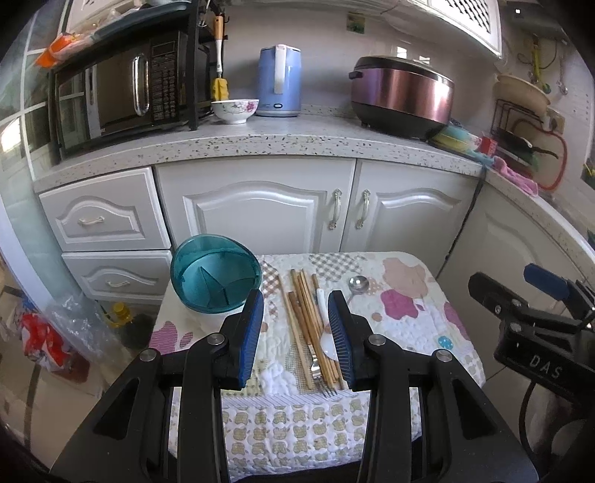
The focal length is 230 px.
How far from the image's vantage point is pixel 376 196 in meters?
0.522

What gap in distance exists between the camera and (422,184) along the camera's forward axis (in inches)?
20.05

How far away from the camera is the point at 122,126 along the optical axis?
40.1 centimetres

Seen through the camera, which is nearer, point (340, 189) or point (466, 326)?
point (340, 189)

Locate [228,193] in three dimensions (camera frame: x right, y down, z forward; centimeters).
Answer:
(-14.1, -10.8, 47.4)

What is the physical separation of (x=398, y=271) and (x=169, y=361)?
1.644 ft

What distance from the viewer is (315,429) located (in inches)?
8.86

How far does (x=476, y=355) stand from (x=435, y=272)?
19.44 inches

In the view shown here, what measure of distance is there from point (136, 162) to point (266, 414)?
506 mm

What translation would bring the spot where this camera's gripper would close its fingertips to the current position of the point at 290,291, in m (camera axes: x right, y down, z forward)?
(-0.006, 0.056, 0.290)

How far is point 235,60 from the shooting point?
61.6cm

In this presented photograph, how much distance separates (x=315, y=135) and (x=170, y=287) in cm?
41.4

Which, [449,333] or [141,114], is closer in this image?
[449,333]

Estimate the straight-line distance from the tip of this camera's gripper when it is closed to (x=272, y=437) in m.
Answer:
0.231

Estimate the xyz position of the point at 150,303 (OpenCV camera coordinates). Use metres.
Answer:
(-0.454, 0.192, 0.607)

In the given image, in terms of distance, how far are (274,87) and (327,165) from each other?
330mm

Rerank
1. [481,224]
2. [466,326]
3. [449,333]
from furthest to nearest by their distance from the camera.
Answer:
[466,326] → [481,224] → [449,333]

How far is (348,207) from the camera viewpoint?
53.3cm

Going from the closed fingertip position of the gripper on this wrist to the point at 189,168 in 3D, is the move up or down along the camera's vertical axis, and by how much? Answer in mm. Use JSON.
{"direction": "up", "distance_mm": 188}

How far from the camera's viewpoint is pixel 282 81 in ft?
1.717

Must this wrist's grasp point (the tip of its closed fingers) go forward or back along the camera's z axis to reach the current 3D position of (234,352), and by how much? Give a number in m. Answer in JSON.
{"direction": "back", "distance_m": 0.057}

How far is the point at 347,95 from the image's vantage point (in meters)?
0.745

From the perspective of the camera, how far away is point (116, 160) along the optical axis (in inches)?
14.04

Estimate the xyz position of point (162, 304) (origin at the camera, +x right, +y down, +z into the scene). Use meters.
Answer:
(-0.251, 0.117, 0.376)

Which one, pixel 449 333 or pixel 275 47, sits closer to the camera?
pixel 449 333

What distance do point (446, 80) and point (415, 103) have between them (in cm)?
12.6

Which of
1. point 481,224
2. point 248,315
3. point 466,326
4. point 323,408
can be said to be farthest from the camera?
point 466,326
